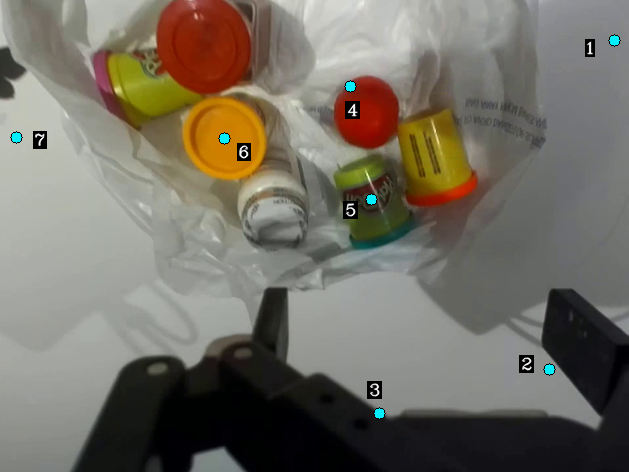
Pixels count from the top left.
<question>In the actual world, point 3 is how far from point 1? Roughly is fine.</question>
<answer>Approximately 344 mm</answer>
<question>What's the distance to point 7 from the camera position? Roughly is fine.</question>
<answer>Approximately 357 mm</answer>
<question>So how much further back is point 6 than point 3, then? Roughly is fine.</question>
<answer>Approximately 214 mm</answer>
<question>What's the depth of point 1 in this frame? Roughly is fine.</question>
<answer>Approximately 321 mm</answer>
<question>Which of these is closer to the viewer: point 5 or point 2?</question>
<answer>Point 5</answer>
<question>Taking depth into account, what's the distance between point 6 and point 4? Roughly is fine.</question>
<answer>Approximately 89 mm</answer>
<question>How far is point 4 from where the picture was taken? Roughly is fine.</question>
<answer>Approximately 314 mm</answer>
